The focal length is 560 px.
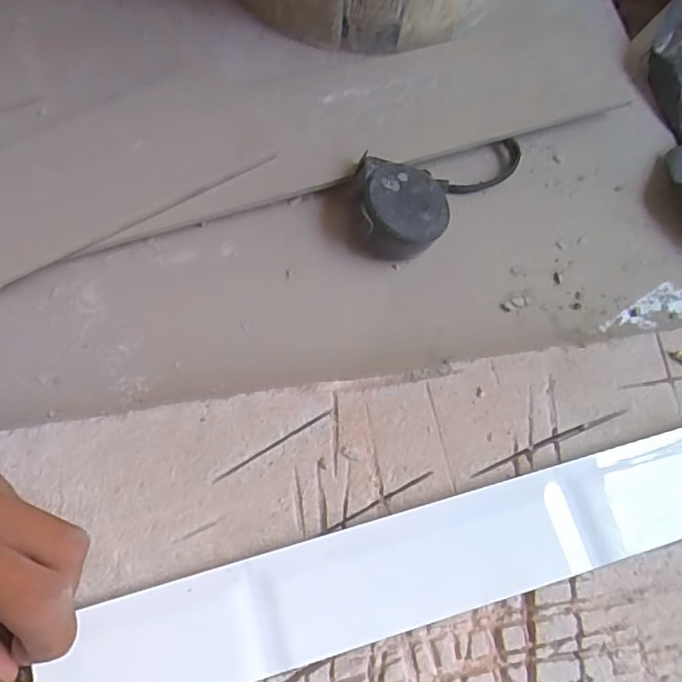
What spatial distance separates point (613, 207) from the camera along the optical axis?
1.396 ft

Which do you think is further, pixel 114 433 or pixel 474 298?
pixel 474 298

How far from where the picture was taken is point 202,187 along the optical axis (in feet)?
1.279

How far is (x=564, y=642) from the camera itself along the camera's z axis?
258 millimetres

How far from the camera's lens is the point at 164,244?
392 millimetres

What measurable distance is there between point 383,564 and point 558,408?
0.123 metres

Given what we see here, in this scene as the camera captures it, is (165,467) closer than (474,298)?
Yes

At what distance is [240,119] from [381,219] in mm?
134

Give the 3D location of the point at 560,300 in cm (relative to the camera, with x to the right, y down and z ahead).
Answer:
(15.5, -2.9, 39.8)

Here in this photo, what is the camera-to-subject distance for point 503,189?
423 mm

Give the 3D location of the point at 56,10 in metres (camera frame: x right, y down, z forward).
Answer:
(-0.236, -0.274, 0.465)

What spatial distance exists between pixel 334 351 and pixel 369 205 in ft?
0.325

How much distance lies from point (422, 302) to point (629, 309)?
14.7 centimetres

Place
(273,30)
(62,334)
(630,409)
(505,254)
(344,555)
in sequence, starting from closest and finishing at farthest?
(344,555) < (630,409) < (62,334) < (505,254) < (273,30)

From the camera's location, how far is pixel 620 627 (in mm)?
261

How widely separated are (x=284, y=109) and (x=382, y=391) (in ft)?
0.789

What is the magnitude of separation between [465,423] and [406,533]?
64 mm

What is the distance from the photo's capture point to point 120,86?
0.411m

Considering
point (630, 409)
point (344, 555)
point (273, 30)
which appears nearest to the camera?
point (344, 555)

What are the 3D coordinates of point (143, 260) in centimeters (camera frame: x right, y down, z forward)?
(-13.7, -5.5, 38.9)

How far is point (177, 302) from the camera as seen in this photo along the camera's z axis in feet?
1.248

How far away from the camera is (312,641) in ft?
0.800

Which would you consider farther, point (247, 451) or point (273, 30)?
point (273, 30)
